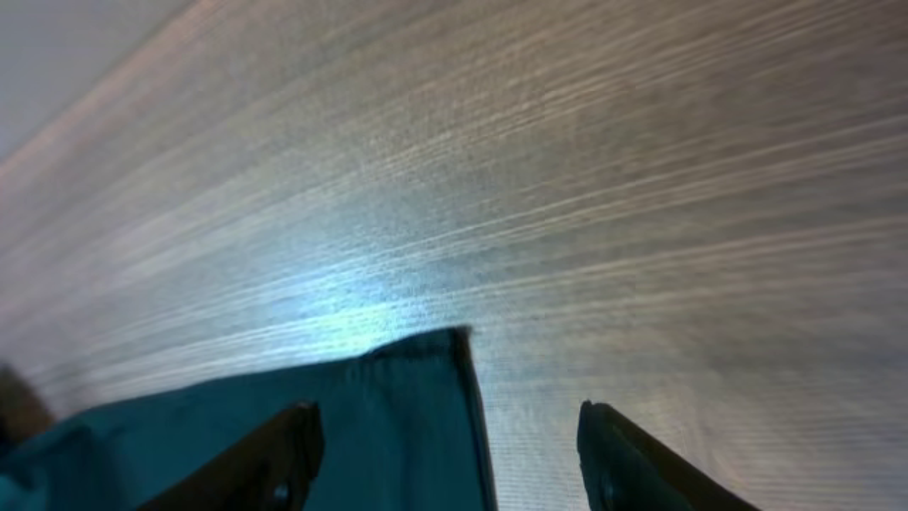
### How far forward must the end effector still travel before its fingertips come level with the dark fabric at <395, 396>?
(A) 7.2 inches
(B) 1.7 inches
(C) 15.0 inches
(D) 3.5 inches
D

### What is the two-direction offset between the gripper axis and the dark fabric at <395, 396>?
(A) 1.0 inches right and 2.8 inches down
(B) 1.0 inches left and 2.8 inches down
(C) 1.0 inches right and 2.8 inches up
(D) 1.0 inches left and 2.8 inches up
B

